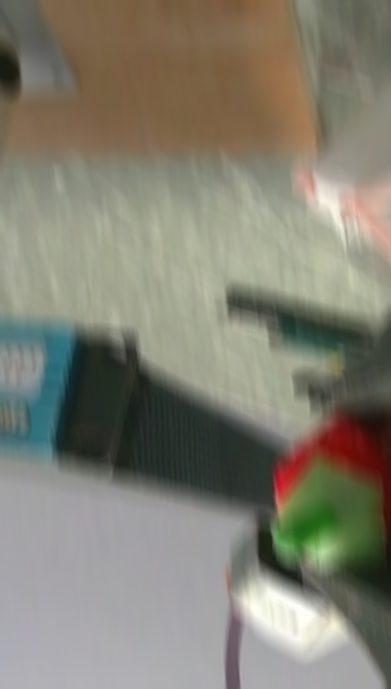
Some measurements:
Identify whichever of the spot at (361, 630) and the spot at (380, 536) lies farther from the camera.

Checking the spot at (361, 630) against the spot at (380, 536), the farther from the camera turns out to be the spot at (380, 536).

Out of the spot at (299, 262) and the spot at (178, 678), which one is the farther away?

Seen from the camera, of the spot at (299, 262) and the spot at (178, 678) the further one is the spot at (178, 678).

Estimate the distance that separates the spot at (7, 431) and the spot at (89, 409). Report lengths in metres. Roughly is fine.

From the spot at (7, 431) to the spot at (89, 409) it is 0.03 metres.

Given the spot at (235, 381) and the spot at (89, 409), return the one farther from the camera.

Measured from the camera, the farther of the spot at (235, 381) and the spot at (89, 409) is the spot at (235, 381).

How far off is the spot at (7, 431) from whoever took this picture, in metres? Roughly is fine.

The estimated depth of the spot at (7, 431) from the camera is 0.23 metres.

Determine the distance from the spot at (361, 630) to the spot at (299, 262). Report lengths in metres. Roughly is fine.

The actual distance between the spot at (361, 630) and the spot at (299, 262) is close to 0.55 metres.

